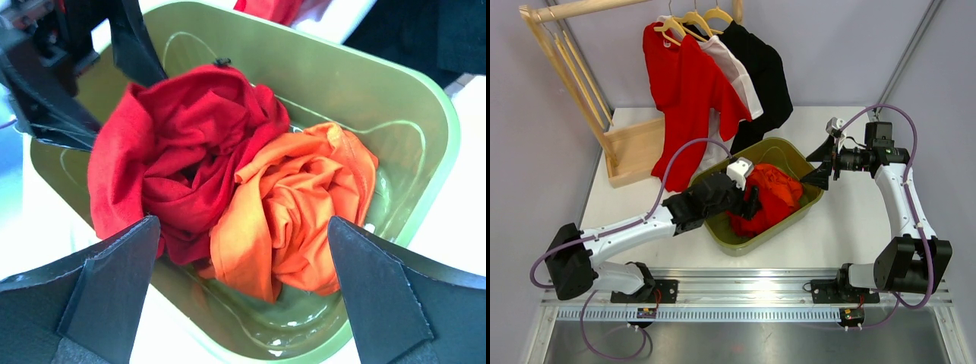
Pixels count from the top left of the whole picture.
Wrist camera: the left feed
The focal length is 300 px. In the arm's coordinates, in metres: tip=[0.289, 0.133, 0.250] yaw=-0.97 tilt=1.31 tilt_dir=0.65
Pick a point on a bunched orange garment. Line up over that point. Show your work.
Bunched orange garment: at (304, 197)
Going straight down, the gripper lands at: (274, 271)
Error right in the image: about 0.034 m
Error up in the image: about 0.067 m
Image right, in the arm's axes = (cos(yaw), sin(yaw)) = (cos(-0.97), sin(-0.97)) = (0.565, -0.825)
Image up, in the arm's axes = (-sin(yaw), cos(yaw)) = (0.825, 0.565)
Move = error right * image right + error up * image up = 0.034 * (0.565, -0.825) + 0.067 * (0.825, 0.565) = (0.074, 0.010) m
New position = tip + move = (0.289, 0.133) + (0.074, 0.010) = (0.363, 0.143) m
Length of the move = sqrt(0.074^2 + 0.010^2) = 0.075 m
Lined up before the move (within 0.02 m)? 0.075 >= 0.02, so no
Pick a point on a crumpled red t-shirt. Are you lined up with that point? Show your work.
Crumpled red t-shirt: at (175, 145)
Going straight down, the gripper lands at: (274, 271)
Error right in the image: about -0.076 m
Error up in the image: about 0.101 m
Image right, in the arm's axes = (cos(yaw), sin(yaw)) = (cos(-0.97), sin(-0.97)) = (0.565, -0.825)
Image up, in the arm's axes = (-sin(yaw), cos(yaw)) = (0.825, 0.565)
Move = error right * image right + error up * image up = -0.076 * (0.565, -0.825) + 0.101 * (0.825, 0.565) = (0.040, 0.120) m
New position = tip + move = (0.289, 0.133) + (0.040, 0.120) = (0.329, 0.253) m
Length of the move = sqrt(0.040^2 + 0.120^2) = 0.126 m
Lined up (within 0.02 m)? 0.126 >= 0.02, so no
